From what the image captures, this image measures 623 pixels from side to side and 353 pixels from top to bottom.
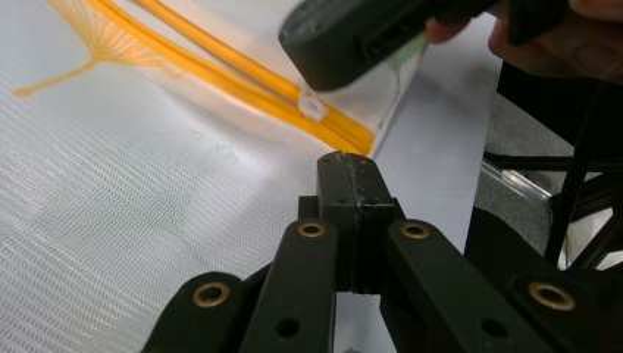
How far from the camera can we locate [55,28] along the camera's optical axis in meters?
0.101

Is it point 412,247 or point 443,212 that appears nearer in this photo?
point 412,247

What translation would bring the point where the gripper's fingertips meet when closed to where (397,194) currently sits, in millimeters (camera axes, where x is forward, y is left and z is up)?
(5, -22, 1)

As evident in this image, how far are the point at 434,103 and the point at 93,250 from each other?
0.142 meters

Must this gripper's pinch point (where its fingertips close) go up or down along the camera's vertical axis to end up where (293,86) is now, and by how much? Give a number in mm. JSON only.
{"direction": "up", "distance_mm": 43}

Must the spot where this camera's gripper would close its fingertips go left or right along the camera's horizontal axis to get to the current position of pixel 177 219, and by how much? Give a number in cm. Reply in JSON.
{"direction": "left", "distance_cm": 4.7}

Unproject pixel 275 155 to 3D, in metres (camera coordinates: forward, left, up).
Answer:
(0.110, 0.013, 0.007)

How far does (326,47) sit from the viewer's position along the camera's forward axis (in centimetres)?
8.5

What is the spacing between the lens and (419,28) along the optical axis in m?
0.085

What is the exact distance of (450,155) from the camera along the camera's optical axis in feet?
0.454

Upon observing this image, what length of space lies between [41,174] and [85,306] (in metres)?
0.036

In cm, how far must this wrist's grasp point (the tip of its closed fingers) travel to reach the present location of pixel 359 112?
3.9

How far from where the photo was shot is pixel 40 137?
0.085 m

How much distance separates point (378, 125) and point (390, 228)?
0.231 ft

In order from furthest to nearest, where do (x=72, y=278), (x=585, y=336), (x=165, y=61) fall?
(x=165, y=61) → (x=72, y=278) → (x=585, y=336)

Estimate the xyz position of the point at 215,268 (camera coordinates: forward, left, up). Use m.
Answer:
(0.087, 0.026, -0.025)

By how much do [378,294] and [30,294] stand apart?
8.2cm

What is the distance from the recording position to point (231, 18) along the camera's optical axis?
0.433 feet

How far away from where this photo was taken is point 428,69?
0.158 metres

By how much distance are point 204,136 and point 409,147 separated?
81mm

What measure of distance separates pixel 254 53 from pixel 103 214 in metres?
0.080

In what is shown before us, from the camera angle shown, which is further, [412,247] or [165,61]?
[165,61]

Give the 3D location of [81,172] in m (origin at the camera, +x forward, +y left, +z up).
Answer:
(0.085, 0.062, 0.001)

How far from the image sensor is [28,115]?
3.41 inches

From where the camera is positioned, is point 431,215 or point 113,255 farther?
point 431,215

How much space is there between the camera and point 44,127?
0.284ft

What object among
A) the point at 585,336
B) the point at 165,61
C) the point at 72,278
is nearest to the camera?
the point at 585,336
